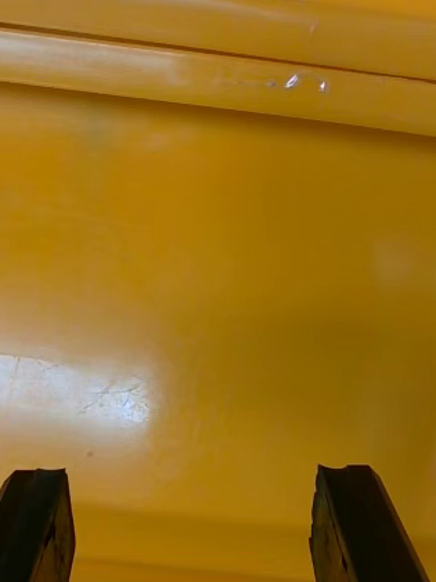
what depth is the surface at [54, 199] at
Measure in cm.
23.5 cm.
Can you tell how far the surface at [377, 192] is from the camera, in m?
0.235 m.
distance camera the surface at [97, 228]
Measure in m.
0.241 m.
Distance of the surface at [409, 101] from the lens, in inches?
6.2 in.
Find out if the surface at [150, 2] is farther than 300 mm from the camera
Nope.
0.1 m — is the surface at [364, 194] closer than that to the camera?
Nope.
